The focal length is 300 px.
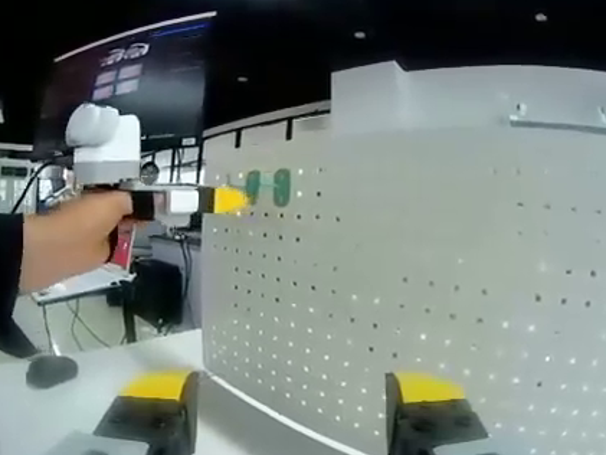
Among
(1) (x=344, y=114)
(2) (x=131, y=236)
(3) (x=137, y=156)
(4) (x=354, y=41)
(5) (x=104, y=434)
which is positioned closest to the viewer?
(5) (x=104, y=434)

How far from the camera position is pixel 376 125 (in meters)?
2.717

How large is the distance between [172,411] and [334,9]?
9.154 feet

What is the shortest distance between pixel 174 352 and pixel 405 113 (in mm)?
2724

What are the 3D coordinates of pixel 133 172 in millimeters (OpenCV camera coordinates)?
(-151, -50, 238)

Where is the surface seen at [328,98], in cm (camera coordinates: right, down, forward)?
(32.8, -155.8, 344.6)

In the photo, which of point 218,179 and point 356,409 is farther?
point 218,179

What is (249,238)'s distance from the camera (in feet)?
1.292

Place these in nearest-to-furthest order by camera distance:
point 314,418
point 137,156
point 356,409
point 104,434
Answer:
point 104,434 → point 137,156 → point 356,409 → point 314,418

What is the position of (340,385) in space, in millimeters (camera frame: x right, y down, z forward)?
(44, 178, 309)

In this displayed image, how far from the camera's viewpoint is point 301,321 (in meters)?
0.342

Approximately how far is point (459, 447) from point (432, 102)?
2.930 meters

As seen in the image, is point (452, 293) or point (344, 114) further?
point (344, 114)

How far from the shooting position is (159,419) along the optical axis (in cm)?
7.4

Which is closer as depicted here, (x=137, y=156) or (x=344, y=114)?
(x=137, y=156)

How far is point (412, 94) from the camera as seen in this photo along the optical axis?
257.0 centimetres

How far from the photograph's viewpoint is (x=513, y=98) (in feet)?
6.532

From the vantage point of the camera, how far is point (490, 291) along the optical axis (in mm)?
221

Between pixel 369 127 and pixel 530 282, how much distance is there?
9.131 feet

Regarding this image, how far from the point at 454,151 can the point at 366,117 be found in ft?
9.066

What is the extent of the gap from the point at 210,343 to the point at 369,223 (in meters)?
0.330

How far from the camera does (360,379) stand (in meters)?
0.294

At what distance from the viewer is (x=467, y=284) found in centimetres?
23.4
